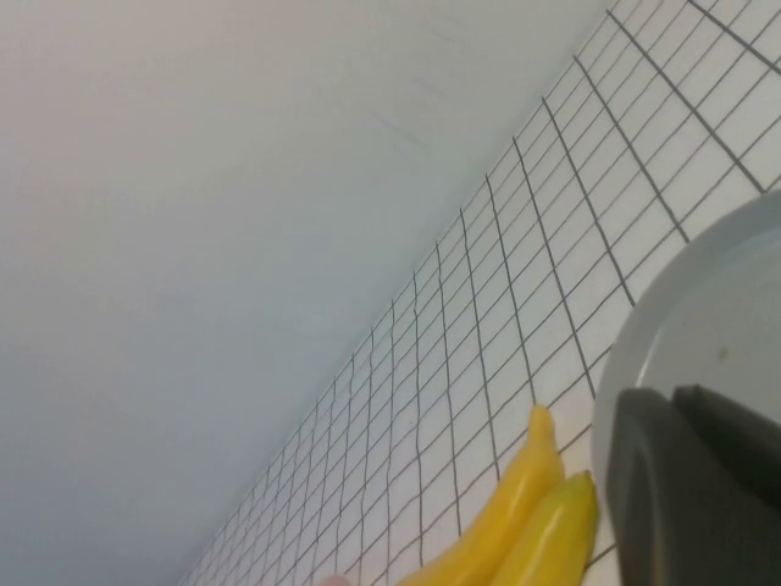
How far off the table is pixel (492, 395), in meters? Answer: 0.000 meters
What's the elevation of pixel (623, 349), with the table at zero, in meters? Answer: 0.016 meters
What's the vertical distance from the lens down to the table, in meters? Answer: 0.277 meters
